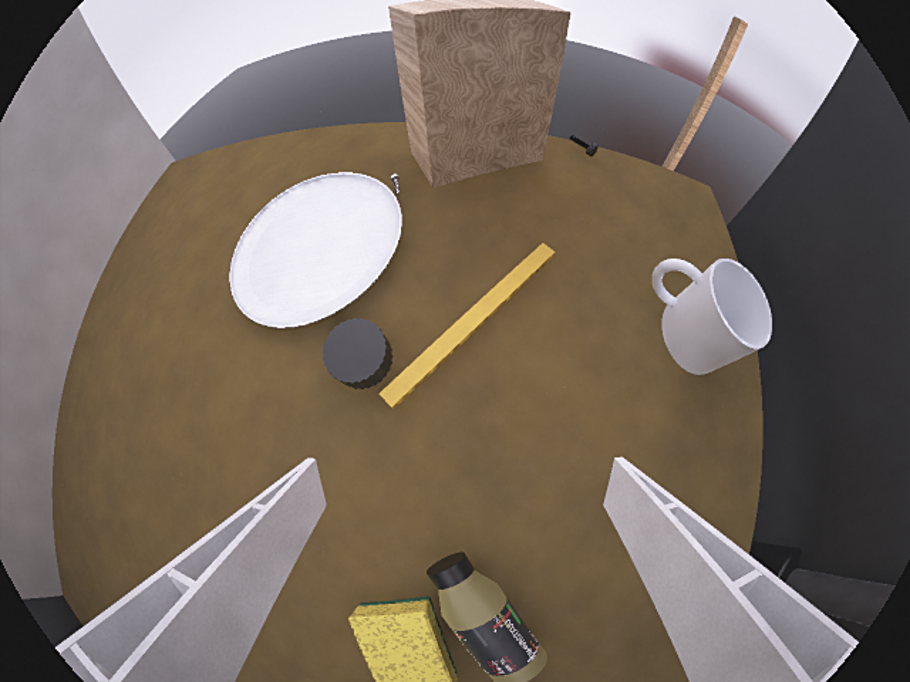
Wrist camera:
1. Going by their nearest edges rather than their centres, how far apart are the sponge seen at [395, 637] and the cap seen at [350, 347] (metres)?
0.173
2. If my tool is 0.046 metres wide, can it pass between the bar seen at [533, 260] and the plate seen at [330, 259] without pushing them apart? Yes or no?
Yes.
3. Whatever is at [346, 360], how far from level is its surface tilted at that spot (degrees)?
0
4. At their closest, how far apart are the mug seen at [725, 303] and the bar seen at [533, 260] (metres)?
0.092
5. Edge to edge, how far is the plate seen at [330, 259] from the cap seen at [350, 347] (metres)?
0.018
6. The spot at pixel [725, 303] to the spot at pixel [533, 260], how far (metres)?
0.203
